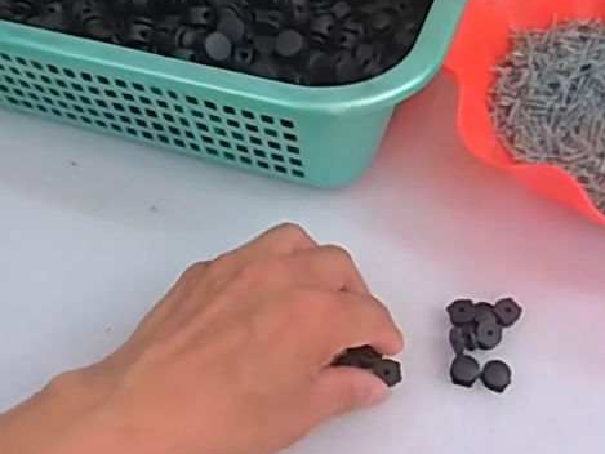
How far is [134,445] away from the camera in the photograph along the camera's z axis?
0.267 metres

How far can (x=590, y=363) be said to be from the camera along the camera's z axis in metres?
0.362

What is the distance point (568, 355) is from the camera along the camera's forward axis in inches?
14.39

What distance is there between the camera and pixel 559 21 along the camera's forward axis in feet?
1.550

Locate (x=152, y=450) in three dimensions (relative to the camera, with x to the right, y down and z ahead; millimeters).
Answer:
(-55, 81, 268)

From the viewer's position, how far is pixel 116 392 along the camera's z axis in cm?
27.6

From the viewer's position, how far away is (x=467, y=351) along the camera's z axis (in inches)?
14.27

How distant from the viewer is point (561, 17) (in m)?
0.474

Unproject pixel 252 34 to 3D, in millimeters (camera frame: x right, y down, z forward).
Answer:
(-31, -116, 442)

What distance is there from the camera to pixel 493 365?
357mm

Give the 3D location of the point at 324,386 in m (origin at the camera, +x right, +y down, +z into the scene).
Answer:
(0.009, 0.067, 0.312)

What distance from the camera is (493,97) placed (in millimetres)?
448
